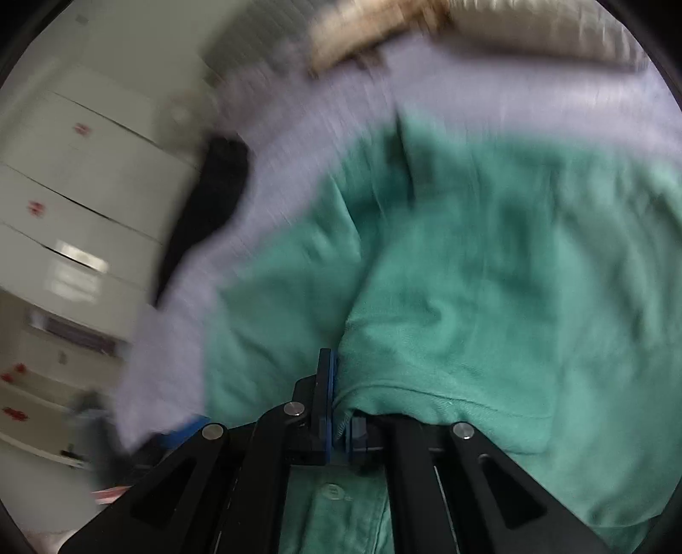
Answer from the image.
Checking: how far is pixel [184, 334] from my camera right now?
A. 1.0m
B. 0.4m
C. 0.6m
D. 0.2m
B
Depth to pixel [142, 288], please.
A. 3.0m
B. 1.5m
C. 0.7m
B
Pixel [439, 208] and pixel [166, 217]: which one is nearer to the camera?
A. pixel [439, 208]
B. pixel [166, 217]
A
